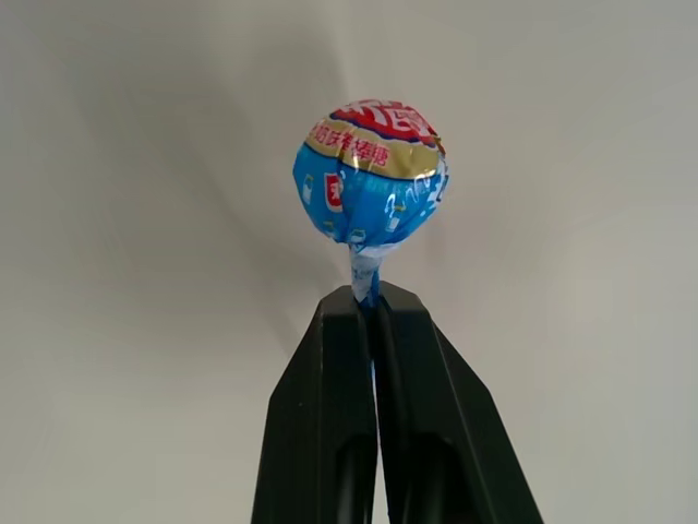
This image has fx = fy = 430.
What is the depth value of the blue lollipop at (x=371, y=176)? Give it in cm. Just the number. 7.2
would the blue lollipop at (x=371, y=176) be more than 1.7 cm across yes
